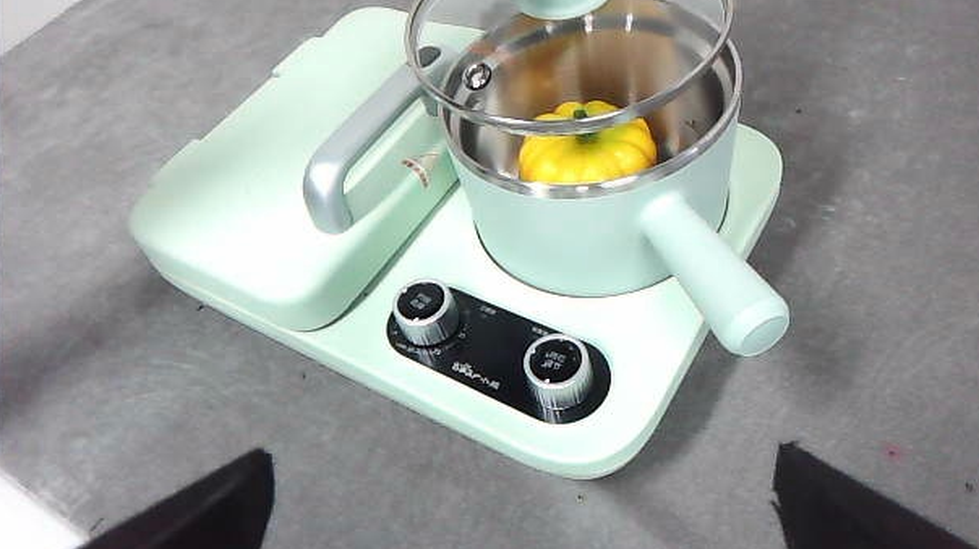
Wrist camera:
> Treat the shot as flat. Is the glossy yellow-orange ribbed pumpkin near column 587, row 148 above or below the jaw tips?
Above
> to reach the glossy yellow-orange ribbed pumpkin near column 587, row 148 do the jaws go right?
Yes
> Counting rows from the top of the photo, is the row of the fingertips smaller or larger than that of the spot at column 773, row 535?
Smaller
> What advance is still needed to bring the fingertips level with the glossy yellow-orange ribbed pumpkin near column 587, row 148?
296mm
